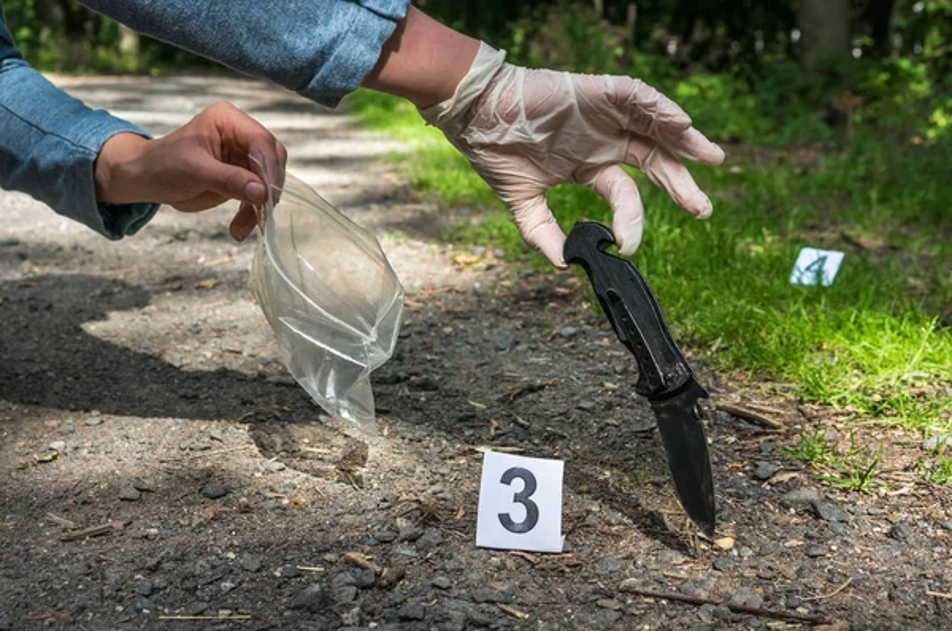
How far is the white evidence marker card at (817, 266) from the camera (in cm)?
110.7
